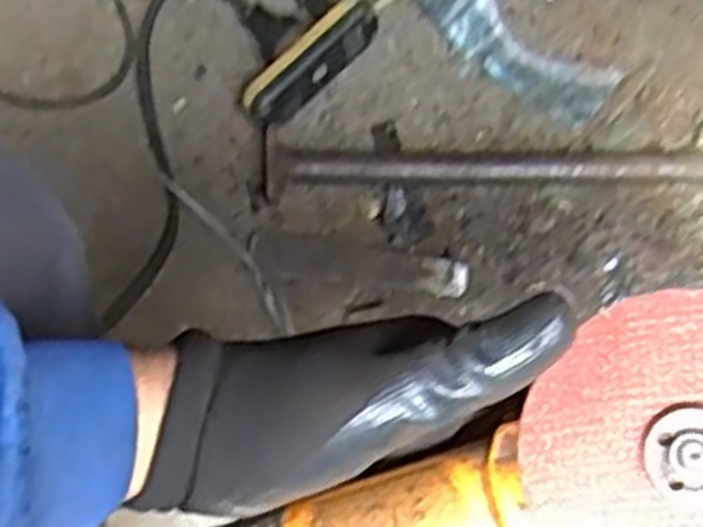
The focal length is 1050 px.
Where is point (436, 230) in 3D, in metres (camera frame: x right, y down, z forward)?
(0.059, -0.022, 0.725)

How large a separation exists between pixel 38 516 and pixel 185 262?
1.301 ft

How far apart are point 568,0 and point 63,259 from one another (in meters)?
0.468

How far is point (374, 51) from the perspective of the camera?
759mm

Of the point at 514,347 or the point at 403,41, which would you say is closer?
the point at 514,347

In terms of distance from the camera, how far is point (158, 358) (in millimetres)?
344

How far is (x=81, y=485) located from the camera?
331mm

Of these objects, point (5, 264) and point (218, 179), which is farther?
point (218, 179)

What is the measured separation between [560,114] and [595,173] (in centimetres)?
5.2

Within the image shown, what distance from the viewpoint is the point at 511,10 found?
2.498 feet

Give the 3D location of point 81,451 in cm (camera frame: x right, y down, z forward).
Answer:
(-8.3, 5.8, 32.5)

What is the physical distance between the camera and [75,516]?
1.125 feet

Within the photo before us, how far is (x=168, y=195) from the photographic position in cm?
73.2

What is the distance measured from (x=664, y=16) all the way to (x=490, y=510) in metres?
0.516

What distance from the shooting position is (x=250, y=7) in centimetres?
75.1

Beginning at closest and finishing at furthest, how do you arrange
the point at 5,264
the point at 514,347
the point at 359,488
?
the point at 514,347 → the point at 359,488 → the point at 5,264

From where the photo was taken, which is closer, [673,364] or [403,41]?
[673,364]

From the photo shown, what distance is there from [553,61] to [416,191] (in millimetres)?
134

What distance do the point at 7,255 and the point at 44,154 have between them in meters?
0.348

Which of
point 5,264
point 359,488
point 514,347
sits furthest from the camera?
point 5,264

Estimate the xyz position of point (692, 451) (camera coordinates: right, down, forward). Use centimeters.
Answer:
(10.3, 5.7, 31.1)

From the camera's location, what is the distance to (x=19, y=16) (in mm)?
774

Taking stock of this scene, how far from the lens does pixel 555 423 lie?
1.076 ft
